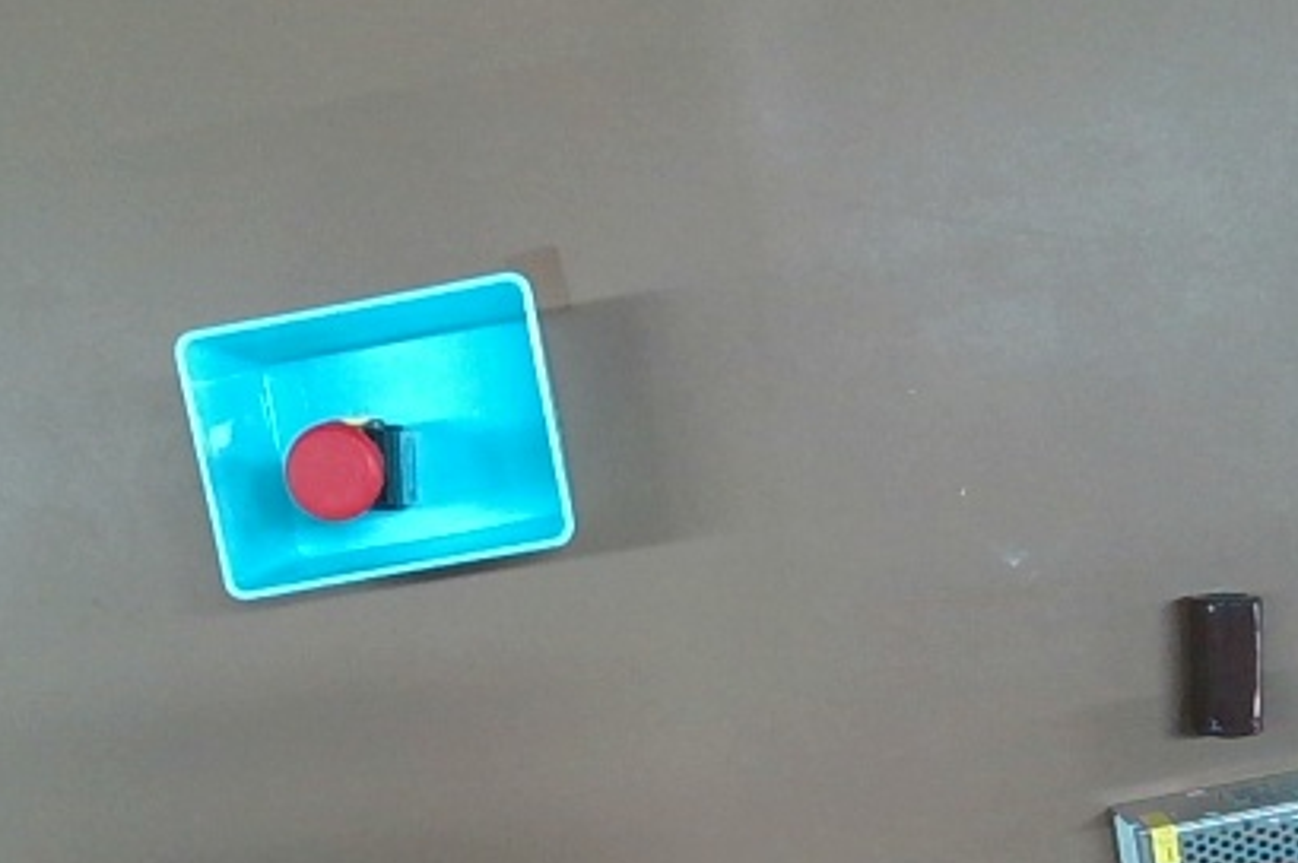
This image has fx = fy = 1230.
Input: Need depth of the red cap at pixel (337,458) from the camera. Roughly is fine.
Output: Estimated at 0.48 m.
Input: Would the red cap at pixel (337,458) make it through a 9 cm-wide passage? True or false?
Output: true
